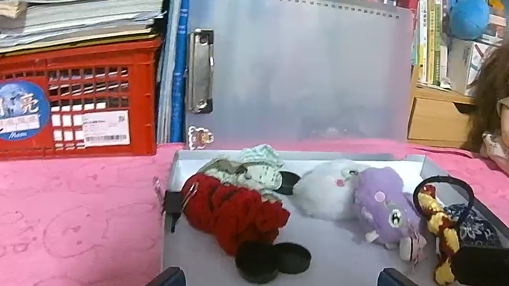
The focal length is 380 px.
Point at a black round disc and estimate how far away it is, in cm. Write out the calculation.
Location: (255, 259)
Edge pixels: (235, 263), (277, 263)
Size in pixels = 277 − 235 = 42 px
Physical size ≈ 3.0 cm
Depth = focal length × physical size / size in pixels = 380 × 3.0 / 42 = 27.1 cm
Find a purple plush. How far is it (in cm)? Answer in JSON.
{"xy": [387, 216], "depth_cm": 30.5}
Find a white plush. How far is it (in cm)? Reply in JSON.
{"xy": [323, 193], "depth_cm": 34.0}
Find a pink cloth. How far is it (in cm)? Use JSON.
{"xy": [67, 231], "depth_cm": 28.6}
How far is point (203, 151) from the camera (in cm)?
38.4
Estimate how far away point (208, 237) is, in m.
0.298
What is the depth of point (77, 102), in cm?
39.8
